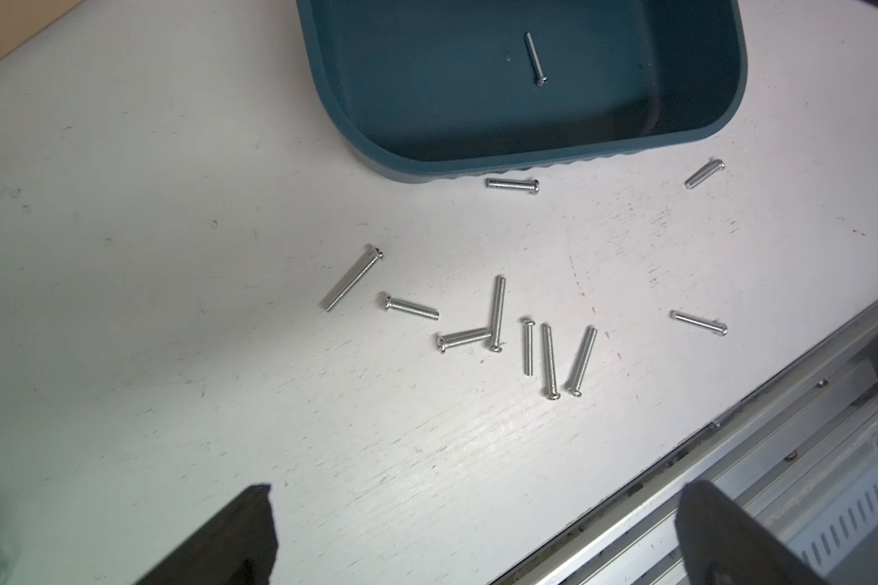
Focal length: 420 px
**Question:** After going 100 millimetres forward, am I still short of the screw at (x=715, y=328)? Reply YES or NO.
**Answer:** YES

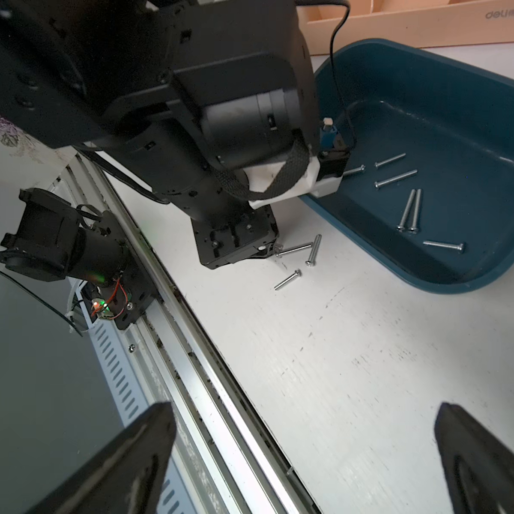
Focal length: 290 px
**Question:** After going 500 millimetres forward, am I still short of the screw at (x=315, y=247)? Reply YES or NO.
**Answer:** NO

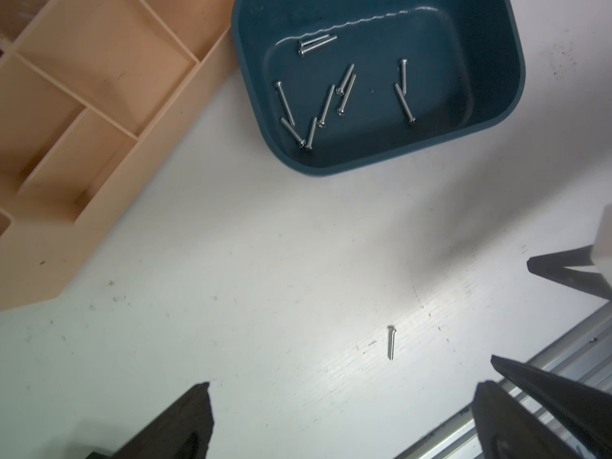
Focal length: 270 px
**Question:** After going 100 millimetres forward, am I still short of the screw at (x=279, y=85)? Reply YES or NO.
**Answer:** YES

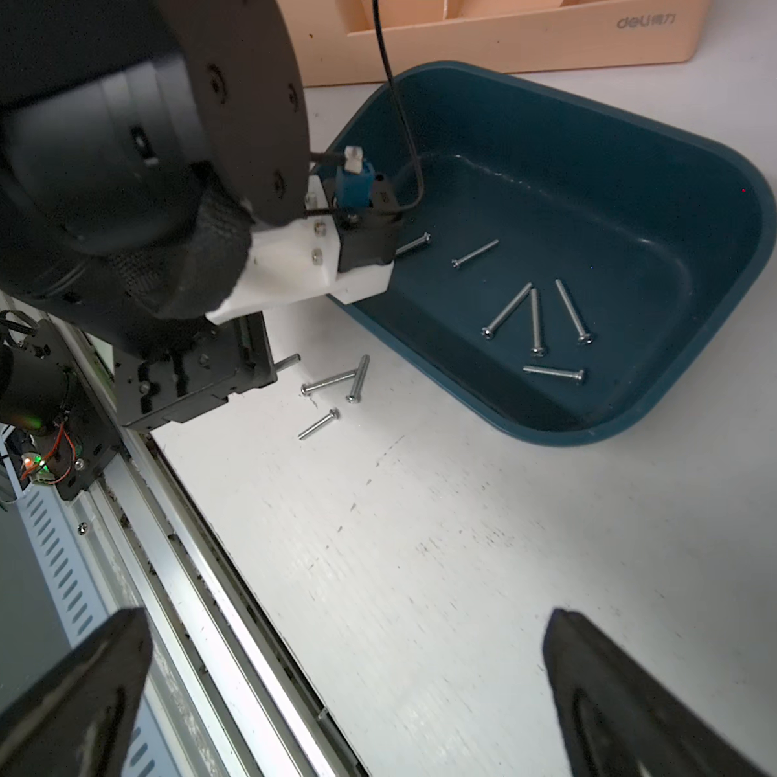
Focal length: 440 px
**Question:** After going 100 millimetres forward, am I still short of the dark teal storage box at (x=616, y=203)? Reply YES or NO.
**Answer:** YES

